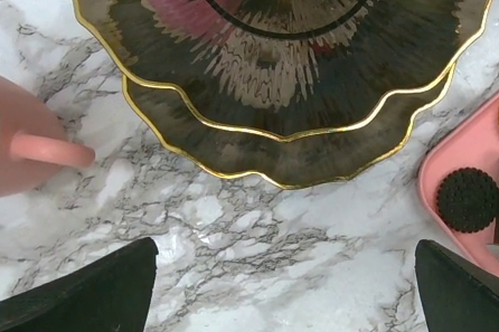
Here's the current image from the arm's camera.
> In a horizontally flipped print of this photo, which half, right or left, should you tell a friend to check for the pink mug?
right
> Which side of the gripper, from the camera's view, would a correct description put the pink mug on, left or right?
left
